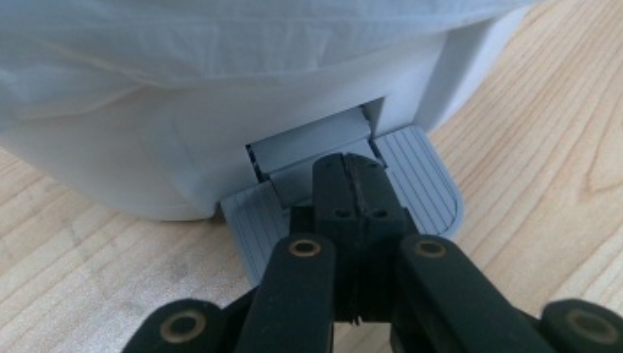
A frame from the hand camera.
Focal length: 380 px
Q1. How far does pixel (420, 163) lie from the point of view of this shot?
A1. around 10.2 cm

